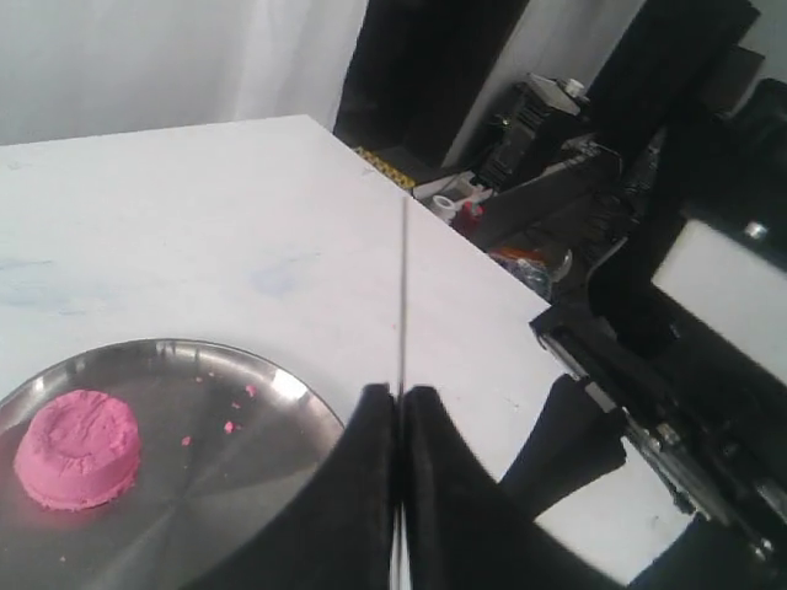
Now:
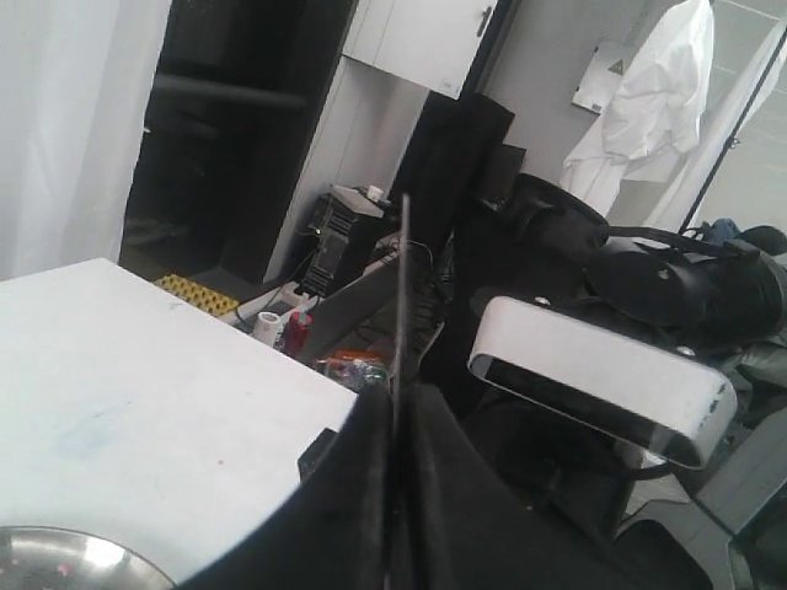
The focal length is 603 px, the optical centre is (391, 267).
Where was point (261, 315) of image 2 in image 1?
[436, 198]
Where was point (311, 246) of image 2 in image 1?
[494, 138]
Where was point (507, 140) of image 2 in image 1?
[743, 43]
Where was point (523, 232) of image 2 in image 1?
[754, 150]
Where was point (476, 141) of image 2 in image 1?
[706, 40]
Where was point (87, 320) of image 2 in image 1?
[288, 171]
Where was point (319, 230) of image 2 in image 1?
[506, 121]
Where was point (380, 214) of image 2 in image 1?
[575, 111]
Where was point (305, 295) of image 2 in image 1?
[480, 187]
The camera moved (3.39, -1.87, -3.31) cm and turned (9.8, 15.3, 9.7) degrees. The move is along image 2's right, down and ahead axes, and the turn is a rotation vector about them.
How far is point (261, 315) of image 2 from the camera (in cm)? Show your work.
Match in image 1: (436, 198)
Lens distortion: small
Without the rotation = (436, 198) rotated by (-9.8, -15.3, -9.7) degrees = (270, 308)
Parallax in x = 270 - 261 = 9 px, too small to triangulate
Depth ~ 189.8 cm
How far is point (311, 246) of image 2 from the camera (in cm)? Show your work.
Match in image 1: (494, 138)
Lens distortion: small
Without the rotation = (494, 138) rotated by (-9.8, -15.3, -9.7) degrees = (318, 242)
Parallax in x = 318 - 311 = 7 px, too small to triangulate
Depth ~ 281.9 cm
